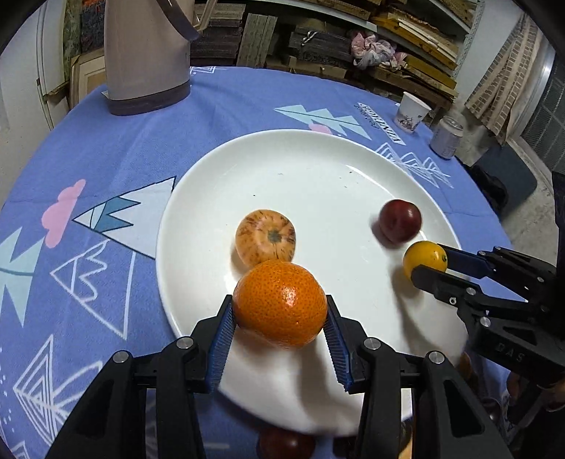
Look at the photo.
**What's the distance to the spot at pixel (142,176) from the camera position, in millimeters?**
Approximately 191 mm.

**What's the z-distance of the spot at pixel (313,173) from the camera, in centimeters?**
Maybe 22.3 cm.

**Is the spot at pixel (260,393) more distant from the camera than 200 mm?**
no

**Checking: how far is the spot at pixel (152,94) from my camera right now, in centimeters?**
It's 26.1 cm away.

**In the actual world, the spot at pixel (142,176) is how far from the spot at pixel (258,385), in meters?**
Close to 0.209 m.

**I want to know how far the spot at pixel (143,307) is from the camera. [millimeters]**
Roughly 123 mm from the viewpoint.

